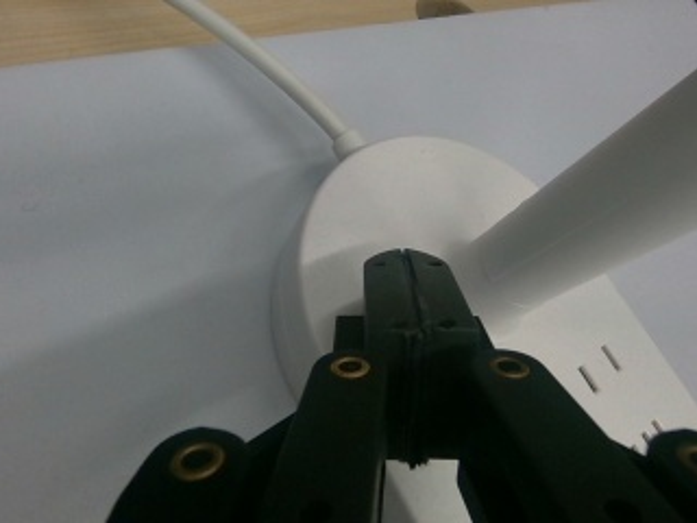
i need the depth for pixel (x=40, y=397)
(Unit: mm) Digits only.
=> 105
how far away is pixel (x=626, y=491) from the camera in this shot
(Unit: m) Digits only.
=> 0.048
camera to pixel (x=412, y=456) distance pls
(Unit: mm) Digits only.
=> 78
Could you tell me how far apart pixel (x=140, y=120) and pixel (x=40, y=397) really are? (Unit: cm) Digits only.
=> 8.2
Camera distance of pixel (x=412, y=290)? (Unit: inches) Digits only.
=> 3.4
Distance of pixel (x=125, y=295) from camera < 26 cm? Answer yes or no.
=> Yes.
